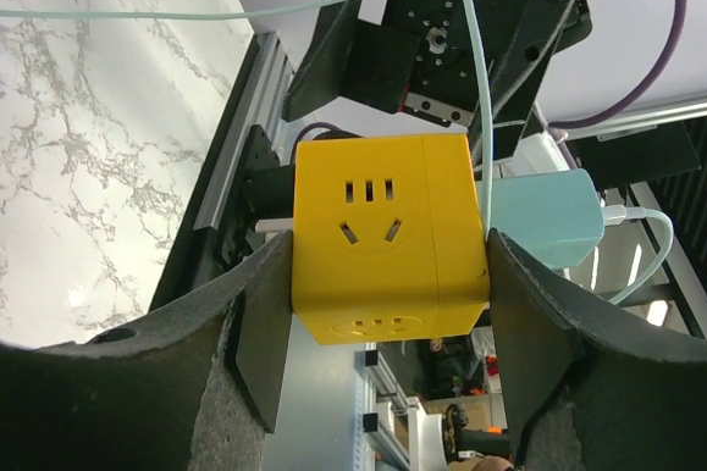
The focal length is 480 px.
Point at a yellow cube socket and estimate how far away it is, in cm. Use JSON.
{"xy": [392, 269], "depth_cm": 13.9}
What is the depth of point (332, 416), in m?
0.667
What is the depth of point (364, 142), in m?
0.161
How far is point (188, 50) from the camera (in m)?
0.474
